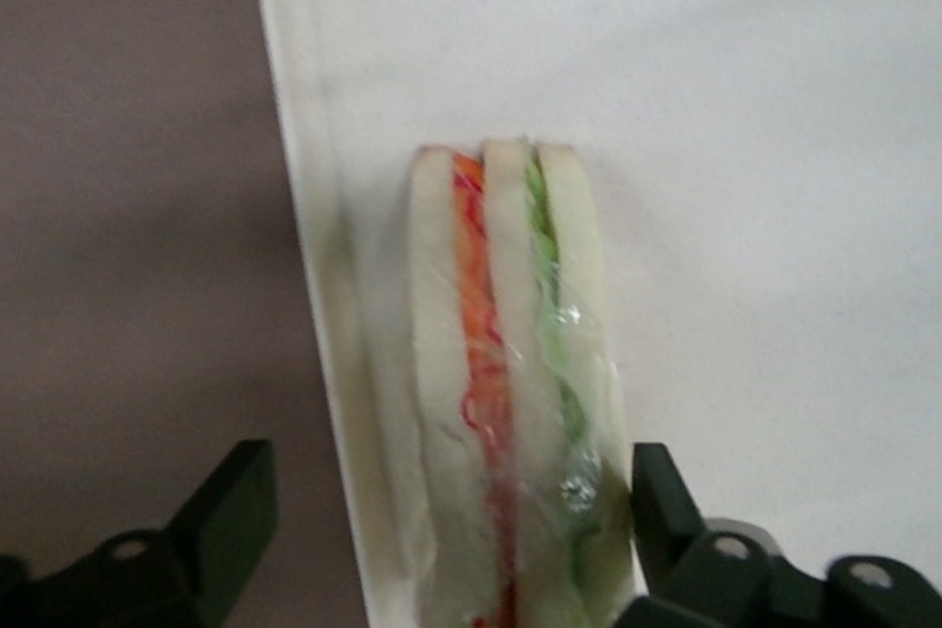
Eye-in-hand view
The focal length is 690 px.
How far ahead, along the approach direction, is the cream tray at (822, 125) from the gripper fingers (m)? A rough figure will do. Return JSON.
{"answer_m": 0.06}
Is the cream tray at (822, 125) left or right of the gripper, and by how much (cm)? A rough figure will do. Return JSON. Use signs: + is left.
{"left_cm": -11}
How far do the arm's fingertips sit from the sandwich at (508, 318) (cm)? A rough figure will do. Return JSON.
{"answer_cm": 4}
